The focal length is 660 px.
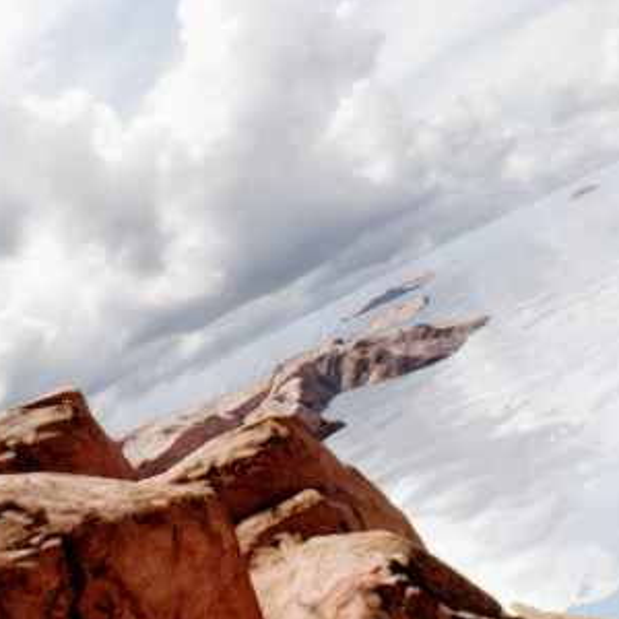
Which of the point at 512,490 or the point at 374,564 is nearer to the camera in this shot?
the point at 374,564

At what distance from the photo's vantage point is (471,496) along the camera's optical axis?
74.3 meters

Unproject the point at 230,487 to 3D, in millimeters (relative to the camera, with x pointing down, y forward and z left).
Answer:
(11933, 44759, 5777)

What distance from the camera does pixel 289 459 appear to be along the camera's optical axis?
47289mm

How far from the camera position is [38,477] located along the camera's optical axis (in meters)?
27.2

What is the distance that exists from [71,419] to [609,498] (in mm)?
47376

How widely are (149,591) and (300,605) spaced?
8.05 meters

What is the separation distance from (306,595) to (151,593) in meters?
8.20

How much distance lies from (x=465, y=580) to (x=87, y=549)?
56.7ft

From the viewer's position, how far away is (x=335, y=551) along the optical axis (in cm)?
3165

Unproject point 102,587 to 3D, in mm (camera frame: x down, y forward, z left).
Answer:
(9599, 22424, 7310)

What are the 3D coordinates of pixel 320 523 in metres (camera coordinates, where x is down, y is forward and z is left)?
(13.18, 42.88, -0.10)

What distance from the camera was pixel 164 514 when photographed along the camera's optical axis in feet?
85.0

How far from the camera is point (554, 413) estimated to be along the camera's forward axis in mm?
86600

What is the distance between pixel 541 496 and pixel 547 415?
20.7m

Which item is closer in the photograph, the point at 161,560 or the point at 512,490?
the point at 161,560

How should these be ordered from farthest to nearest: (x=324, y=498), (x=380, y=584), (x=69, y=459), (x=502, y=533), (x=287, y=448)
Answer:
(x=502, y=533)
(x=287, y=448)
(x=324, y=498)
(x=69, y=459)
(x=380, y=584)

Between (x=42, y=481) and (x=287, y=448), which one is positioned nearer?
(x=42, y=481)

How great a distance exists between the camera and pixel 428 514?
74.3m

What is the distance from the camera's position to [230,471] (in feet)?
149

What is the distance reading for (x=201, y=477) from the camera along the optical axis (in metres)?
44.6

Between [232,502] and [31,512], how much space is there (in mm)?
22580

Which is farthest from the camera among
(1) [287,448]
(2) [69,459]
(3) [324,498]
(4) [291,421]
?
(4) [291,421]
